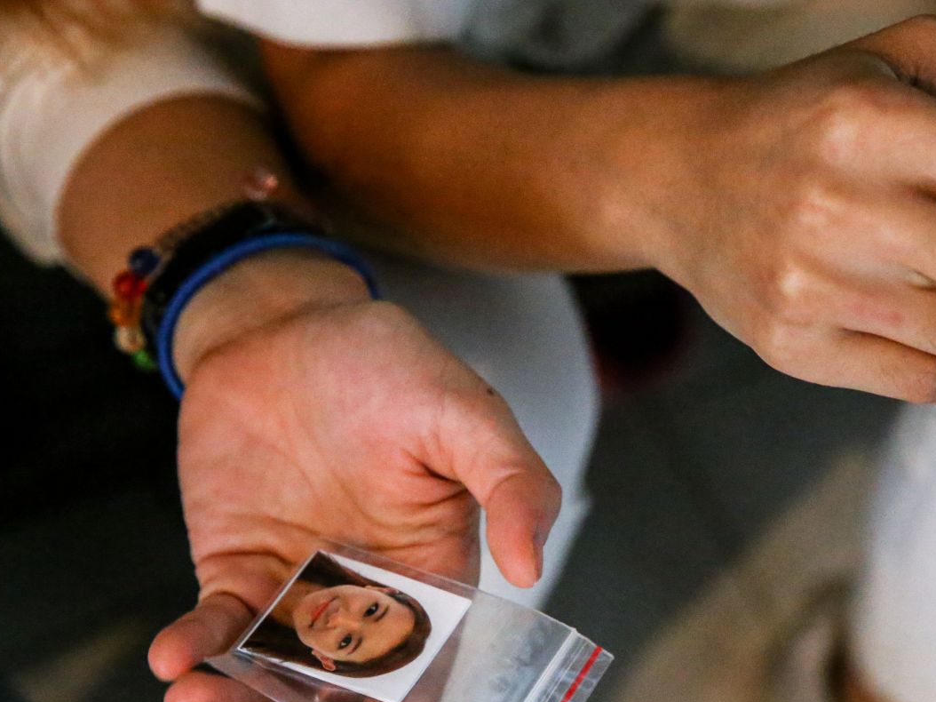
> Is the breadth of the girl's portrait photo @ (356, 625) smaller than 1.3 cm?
No.
